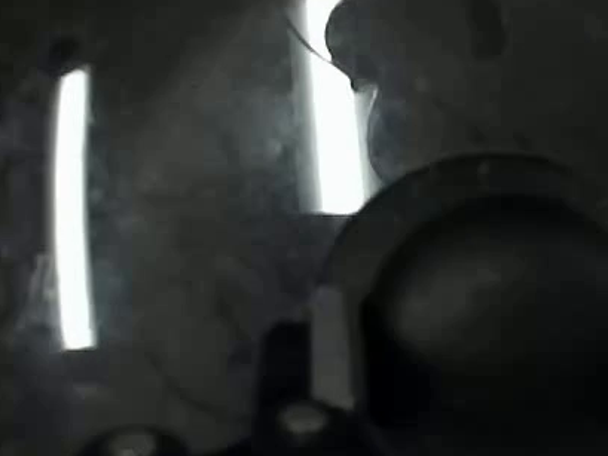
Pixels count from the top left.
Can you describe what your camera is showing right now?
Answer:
The view is very dark and blurry, almost without colour. Two bright white strips, which look like lights or their reflections, stand out against a dark grey background. A large dark rounded shape fills the lower right, with smaller dark parts along the bottom edge.
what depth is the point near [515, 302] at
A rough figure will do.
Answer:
6 inches
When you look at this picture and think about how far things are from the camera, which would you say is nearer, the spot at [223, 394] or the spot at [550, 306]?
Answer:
the spot at [550, 306]
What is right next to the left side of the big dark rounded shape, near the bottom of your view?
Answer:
A pale grey upright bar is next to it.
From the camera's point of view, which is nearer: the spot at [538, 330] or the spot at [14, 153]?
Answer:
the spot at [538, 330]
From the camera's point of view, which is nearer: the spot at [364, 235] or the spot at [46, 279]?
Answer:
the spot at [364, 235]
